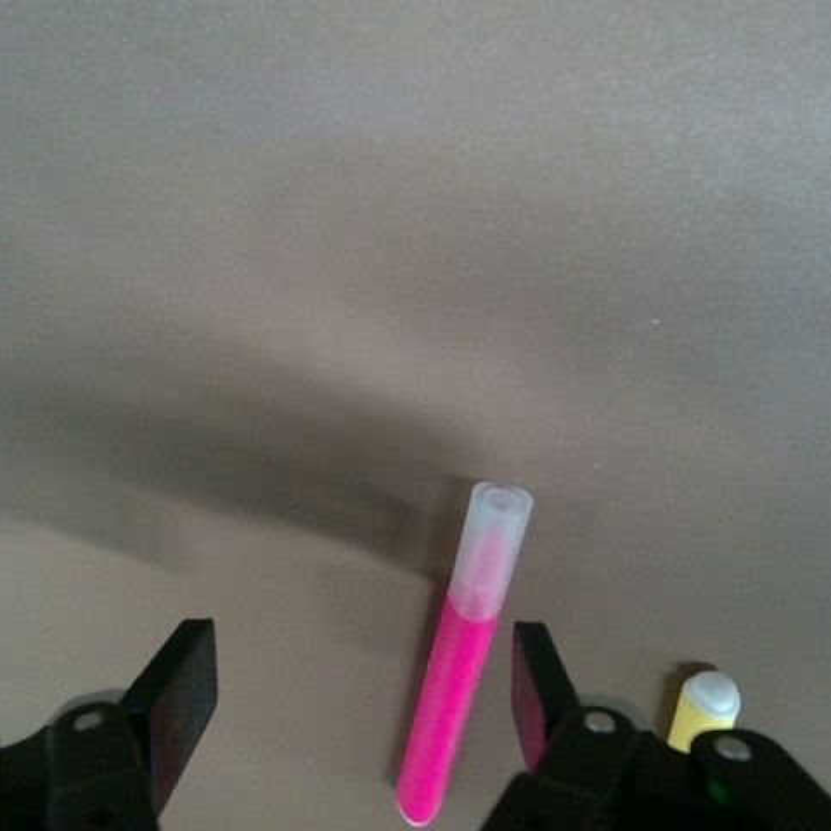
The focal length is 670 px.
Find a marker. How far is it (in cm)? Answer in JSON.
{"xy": [450, 695], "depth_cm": 18.9}
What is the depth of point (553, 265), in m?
0.142
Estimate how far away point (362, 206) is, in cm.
13.9
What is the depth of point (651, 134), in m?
0.129
